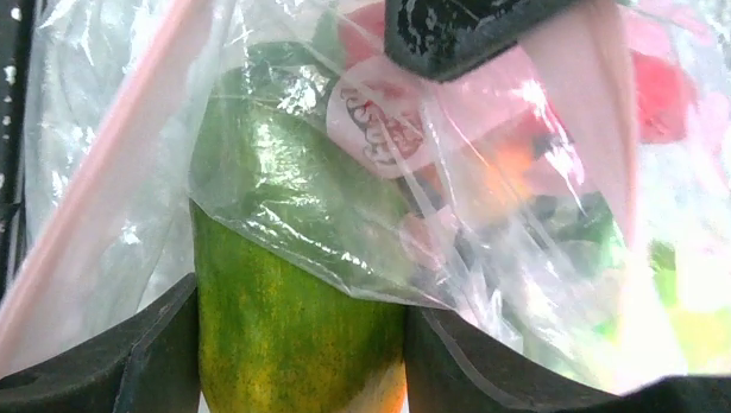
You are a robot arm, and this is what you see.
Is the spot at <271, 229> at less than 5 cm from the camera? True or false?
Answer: False.
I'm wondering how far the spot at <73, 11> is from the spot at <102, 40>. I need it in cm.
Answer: They're about 1.3 cm apart.
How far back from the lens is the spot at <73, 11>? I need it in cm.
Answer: It's 17.4 cm away.
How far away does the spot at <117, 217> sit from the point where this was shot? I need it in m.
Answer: Roughly 0.193 m from the viewpoint.
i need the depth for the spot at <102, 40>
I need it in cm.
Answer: Somewhere near 17.9 cm.
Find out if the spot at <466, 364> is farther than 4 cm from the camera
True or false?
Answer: True.
